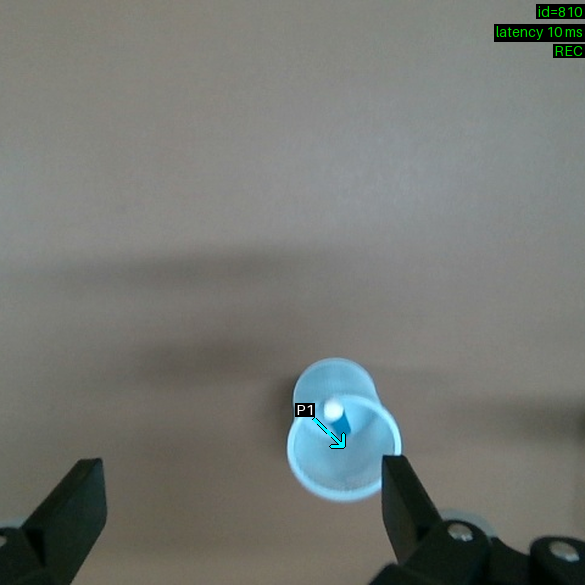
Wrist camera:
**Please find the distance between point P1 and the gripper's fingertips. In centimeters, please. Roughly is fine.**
31cm.

